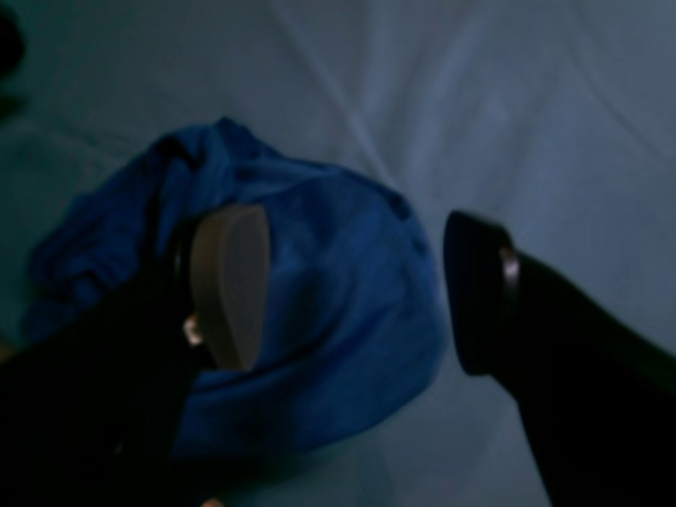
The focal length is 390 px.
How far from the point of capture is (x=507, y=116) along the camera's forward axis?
0.734 feet

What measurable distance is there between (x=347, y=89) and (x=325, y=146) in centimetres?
4.3

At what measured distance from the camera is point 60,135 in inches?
13.27

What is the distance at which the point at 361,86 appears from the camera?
0.258 metres

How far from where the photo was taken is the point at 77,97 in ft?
1.121

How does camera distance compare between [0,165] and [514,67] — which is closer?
[514,67]

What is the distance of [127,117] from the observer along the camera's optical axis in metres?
0.318

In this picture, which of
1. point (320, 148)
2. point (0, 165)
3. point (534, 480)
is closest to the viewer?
point (534, 480)

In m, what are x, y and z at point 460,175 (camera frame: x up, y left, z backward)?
(0.046, -0.072, -0.225)

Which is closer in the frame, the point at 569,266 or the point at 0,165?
the point at 569,266

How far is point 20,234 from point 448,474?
0.368 metres

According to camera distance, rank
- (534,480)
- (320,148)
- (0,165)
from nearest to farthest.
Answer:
(534,480), (320,148), (0,165)

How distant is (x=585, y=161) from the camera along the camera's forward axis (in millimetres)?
205

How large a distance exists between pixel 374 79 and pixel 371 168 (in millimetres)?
64

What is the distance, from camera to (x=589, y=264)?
0.194 m

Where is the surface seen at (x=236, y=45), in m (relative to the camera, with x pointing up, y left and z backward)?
(0.160, 0.078, -0.299)

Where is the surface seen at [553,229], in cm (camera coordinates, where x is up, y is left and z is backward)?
(1.3, -11.6, -20.2)

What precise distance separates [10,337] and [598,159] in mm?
423

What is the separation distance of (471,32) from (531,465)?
9.84 inches

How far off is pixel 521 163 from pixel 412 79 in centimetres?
8.9

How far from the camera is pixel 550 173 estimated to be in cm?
21.0

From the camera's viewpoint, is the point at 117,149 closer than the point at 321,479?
No

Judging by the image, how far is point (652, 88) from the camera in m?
0.204
